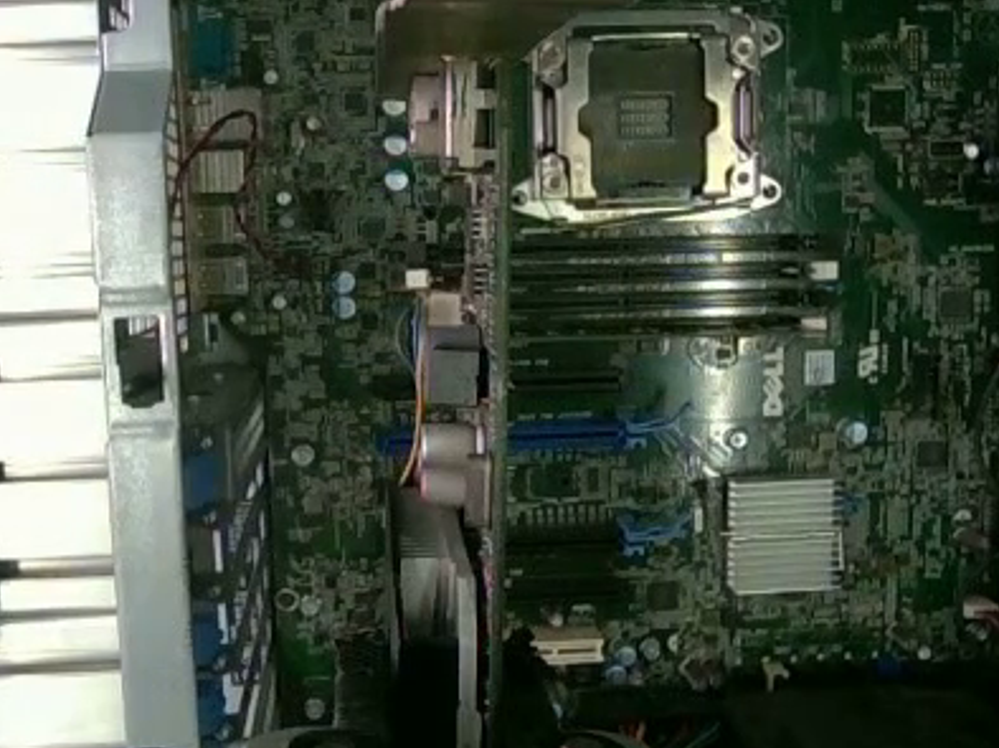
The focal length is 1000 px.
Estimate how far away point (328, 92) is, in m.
0.36
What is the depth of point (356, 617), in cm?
38.2
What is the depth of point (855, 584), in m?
0.39
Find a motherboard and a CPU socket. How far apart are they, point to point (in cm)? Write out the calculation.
Motherboard: pixel (708, 424), depth ~ 37.9 cm
CPU socket: pixel (645, 95), depth ~ 36.1 cm
Difference in the image plane ~ 12.4 cm
Depth difference = 37.9 - 36.1 = 1.8 cm
Total distance = sqrt(difference in the image plane**2 + depth difference**2) = sqrt(12.4**2 + 1.8**2) = 12.5 cm
